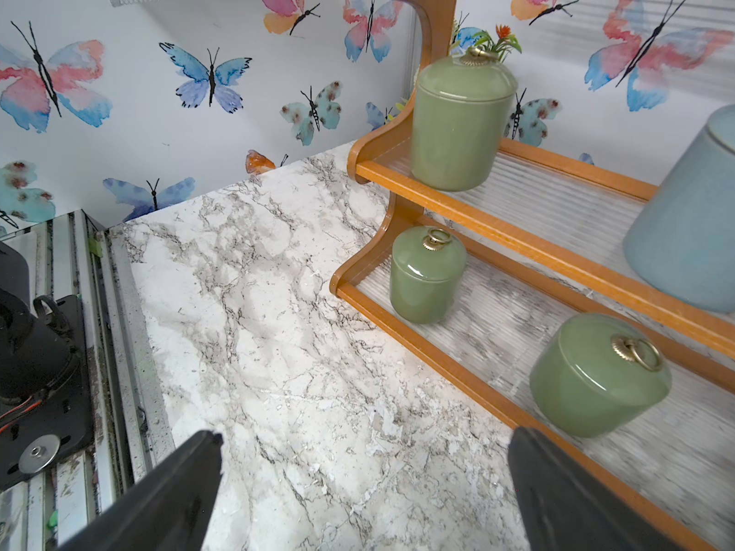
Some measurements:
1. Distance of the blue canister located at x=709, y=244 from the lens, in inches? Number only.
6.6
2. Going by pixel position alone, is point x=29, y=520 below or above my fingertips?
below
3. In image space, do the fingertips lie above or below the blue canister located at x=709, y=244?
below
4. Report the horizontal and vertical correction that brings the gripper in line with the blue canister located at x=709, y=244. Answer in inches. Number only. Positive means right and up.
(7.5, 1.0)
